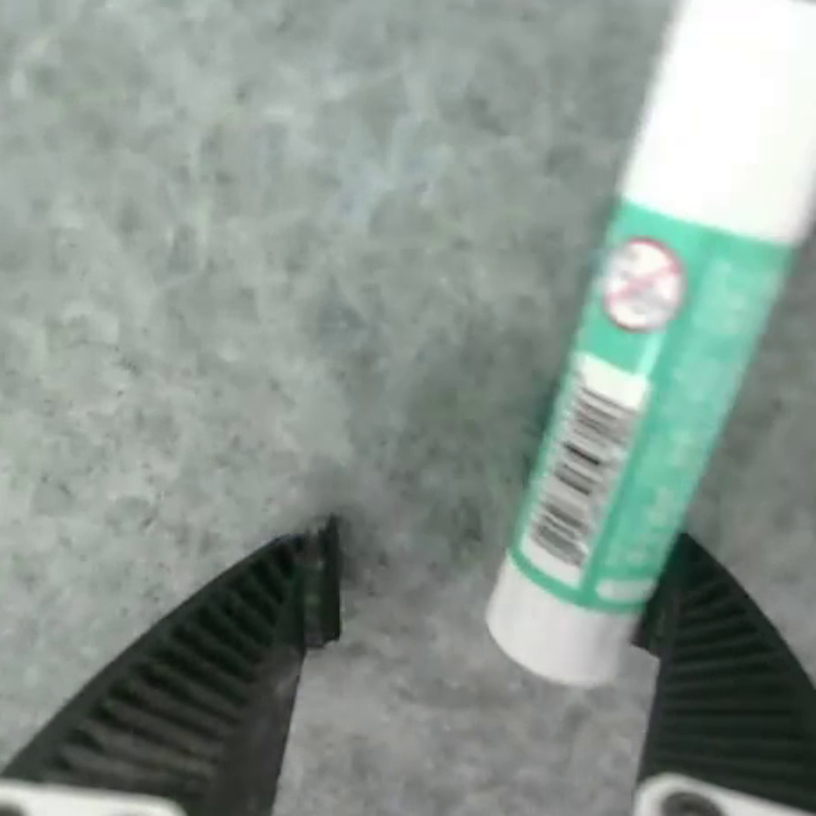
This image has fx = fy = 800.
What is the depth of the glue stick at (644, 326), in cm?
9.1
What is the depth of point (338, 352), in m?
0.110
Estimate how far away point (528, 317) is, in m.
0.109
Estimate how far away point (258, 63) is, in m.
0.097
